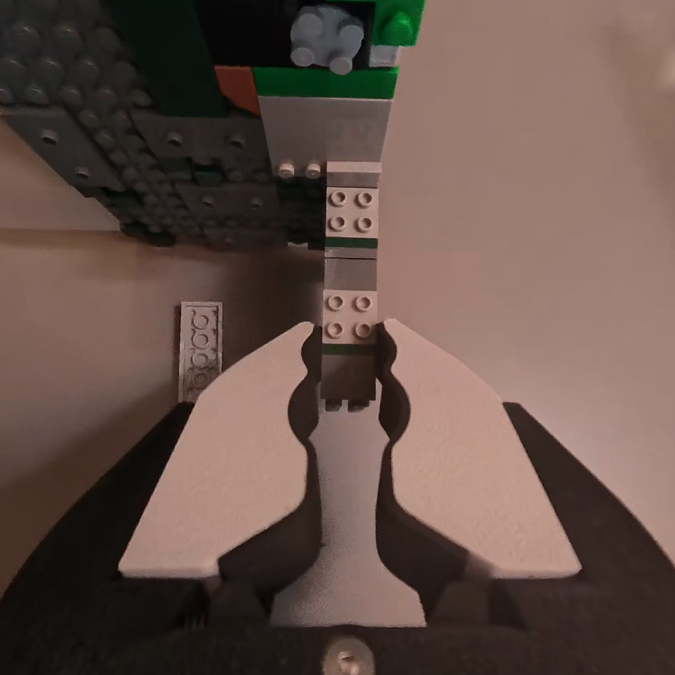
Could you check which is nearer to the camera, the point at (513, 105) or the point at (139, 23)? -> The point at (139, 23) is the nearer one.
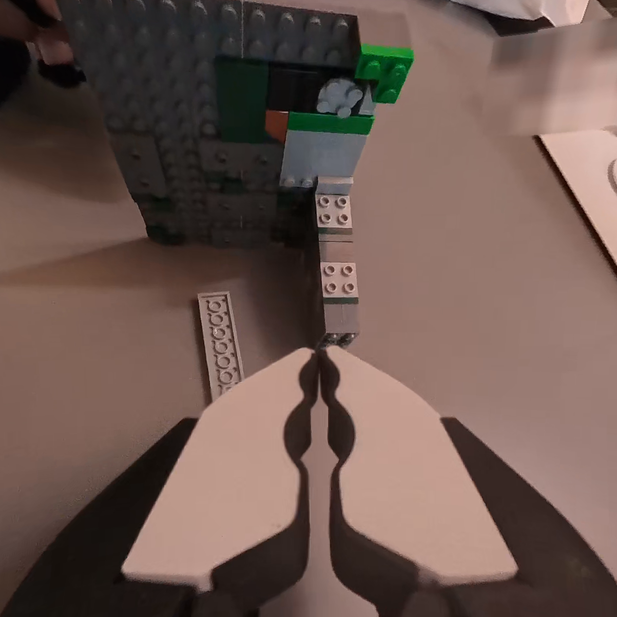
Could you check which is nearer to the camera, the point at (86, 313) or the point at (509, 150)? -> The point at (86, 313) is the nearer one.
